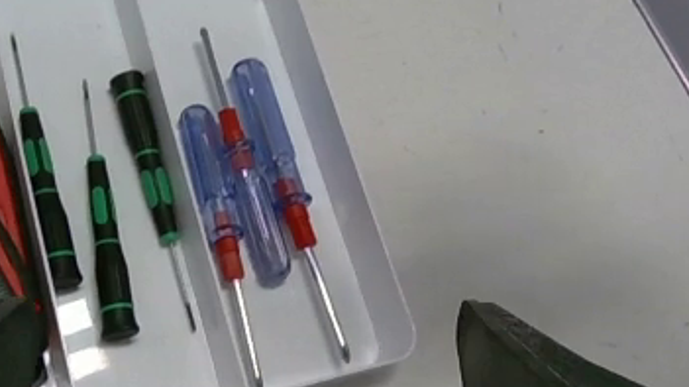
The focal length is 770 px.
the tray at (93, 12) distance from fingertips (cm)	34.8
